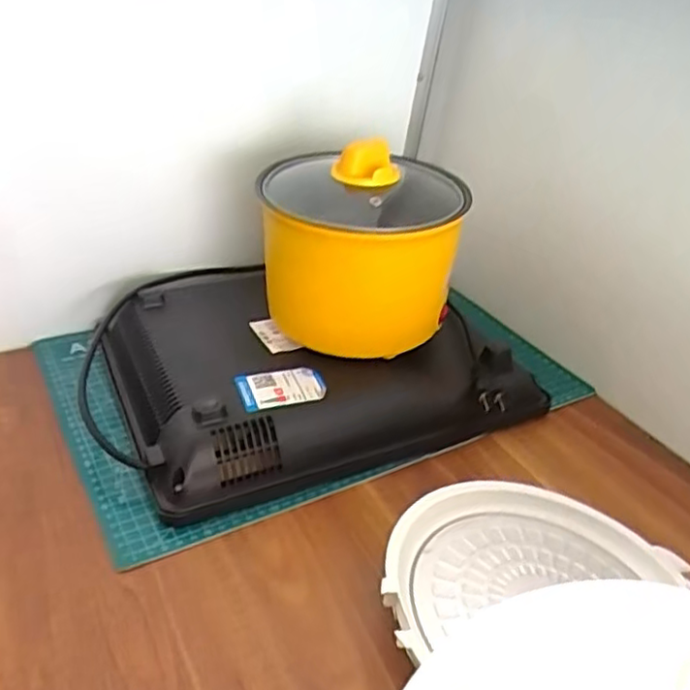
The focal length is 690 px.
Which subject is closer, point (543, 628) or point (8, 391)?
point (543, 628)

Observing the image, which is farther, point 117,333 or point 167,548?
point 117,333

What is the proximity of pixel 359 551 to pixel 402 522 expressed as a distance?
4.9 centimetres

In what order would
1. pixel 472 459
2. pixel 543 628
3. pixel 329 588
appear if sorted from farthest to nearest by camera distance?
pixel 472 459 → pixel 329 588 → pixel 543 628

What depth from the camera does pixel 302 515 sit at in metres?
0.496

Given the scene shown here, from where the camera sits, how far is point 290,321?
1.910 feet

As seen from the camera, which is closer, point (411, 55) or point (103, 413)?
point (103, 413)

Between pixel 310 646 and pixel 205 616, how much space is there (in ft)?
0.216

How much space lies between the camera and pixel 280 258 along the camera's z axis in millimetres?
573

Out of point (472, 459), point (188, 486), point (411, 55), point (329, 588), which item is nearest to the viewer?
point (329, 588)

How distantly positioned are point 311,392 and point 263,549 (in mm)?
129

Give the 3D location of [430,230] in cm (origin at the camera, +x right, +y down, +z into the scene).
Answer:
(6.3, -8.5, 50.6)

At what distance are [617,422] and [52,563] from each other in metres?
0.473

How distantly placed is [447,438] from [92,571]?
28.2cm

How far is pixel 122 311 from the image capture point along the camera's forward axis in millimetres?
629

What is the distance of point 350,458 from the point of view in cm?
53.2

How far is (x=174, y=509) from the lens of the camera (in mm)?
477

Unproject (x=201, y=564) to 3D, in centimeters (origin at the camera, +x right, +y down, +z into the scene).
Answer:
(-9.4, 14.4, 44.9)

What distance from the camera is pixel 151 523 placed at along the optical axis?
0.476 meters

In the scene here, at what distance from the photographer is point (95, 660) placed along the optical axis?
1.294 ft

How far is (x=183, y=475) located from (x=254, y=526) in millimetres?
61

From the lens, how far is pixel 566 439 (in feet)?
2.004

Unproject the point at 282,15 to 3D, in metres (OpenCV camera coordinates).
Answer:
(-0.038, -0.199, 0.413)
